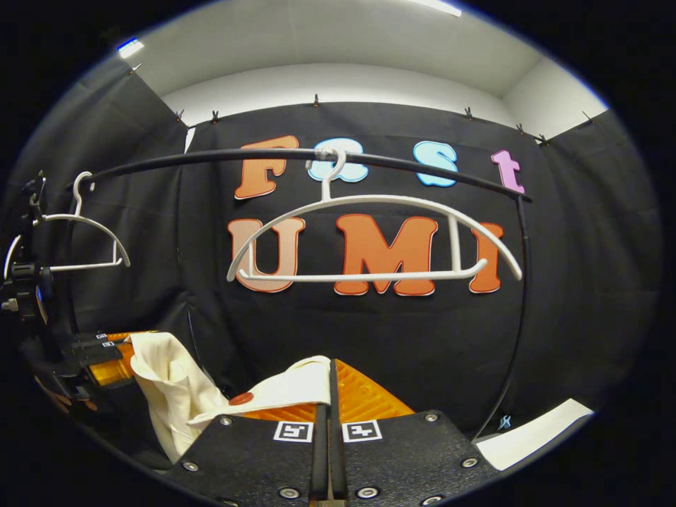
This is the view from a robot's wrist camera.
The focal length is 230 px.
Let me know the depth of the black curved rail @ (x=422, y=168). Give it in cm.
The depth is 33 cm.
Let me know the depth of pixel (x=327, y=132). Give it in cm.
The depth is 90 cm.
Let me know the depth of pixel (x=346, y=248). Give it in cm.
The depth is 85 cm.
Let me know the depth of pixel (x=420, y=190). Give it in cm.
The depth is 86 cm.
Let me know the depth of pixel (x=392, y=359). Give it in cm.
The depth is 79 cm.
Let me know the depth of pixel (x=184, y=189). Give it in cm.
The depth is 78 cm.
